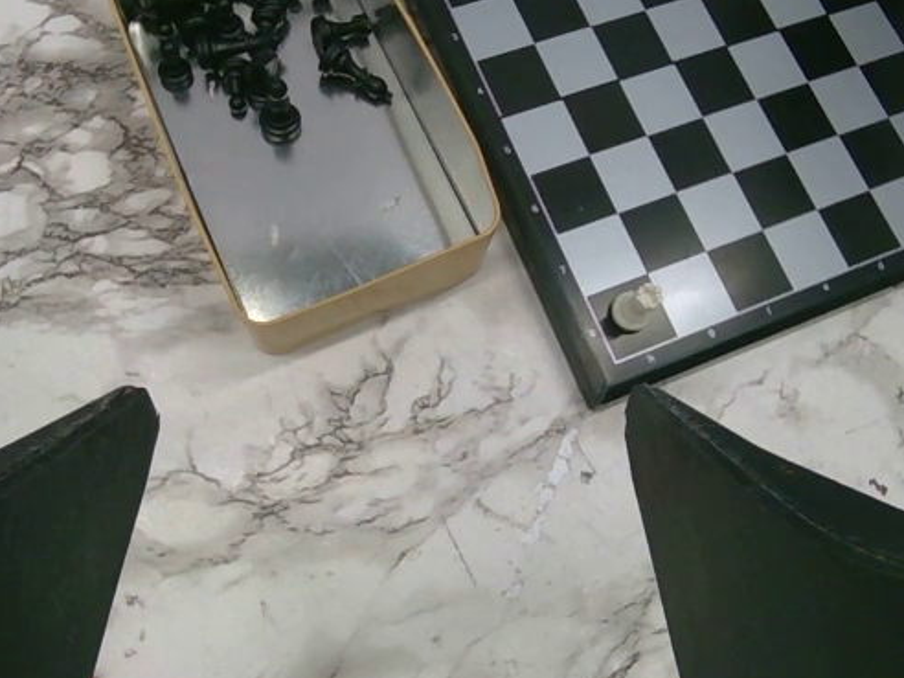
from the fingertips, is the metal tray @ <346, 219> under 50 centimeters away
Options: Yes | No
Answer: Yes
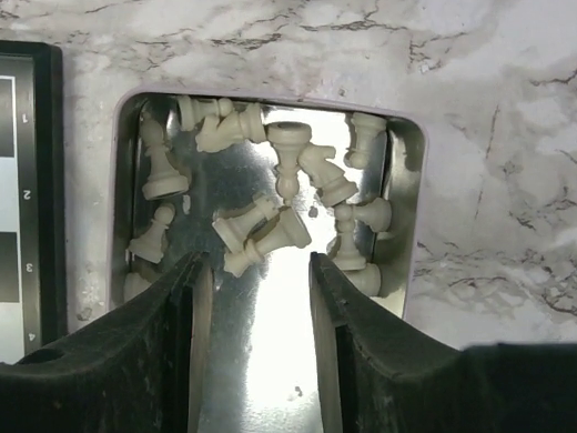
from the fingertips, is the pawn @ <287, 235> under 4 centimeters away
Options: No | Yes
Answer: No
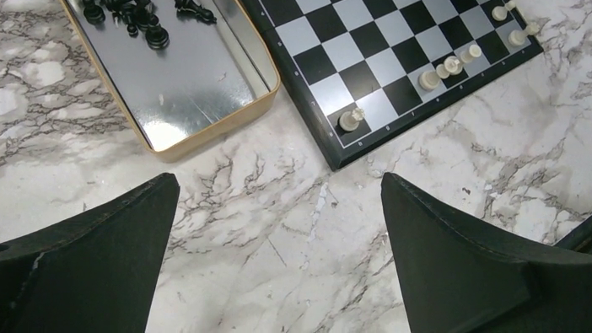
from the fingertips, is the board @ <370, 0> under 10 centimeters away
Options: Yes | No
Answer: No
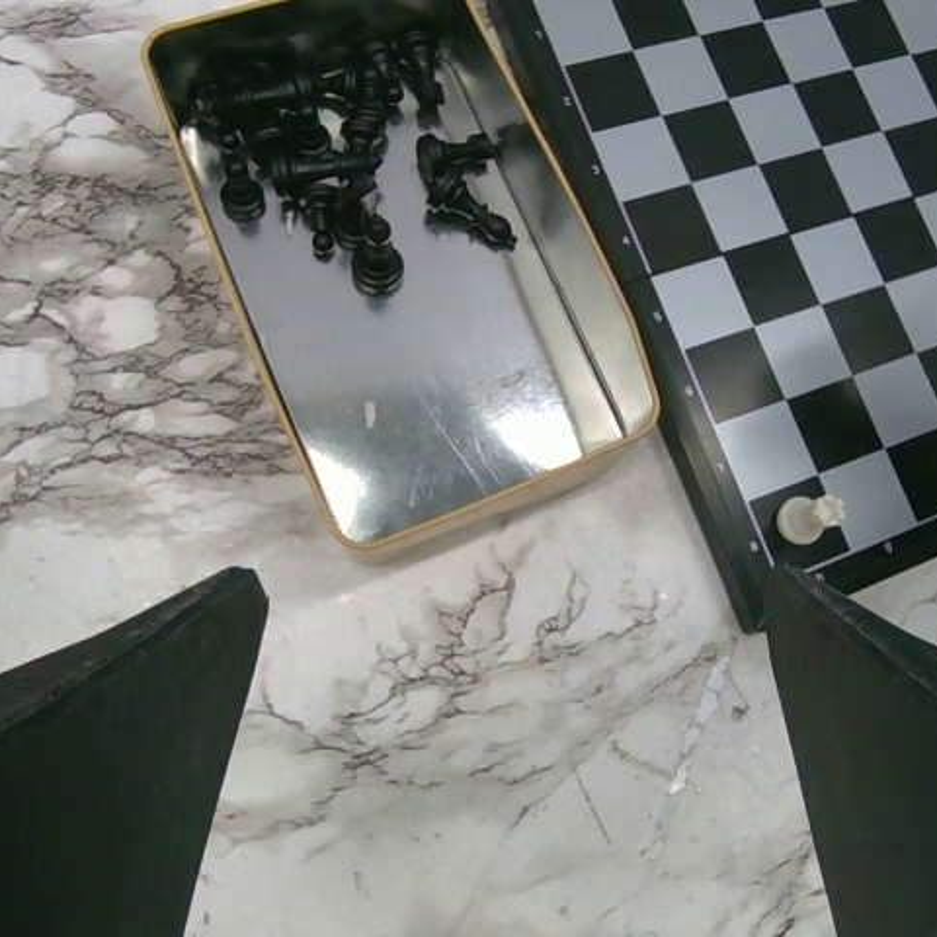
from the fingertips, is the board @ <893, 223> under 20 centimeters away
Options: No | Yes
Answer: No
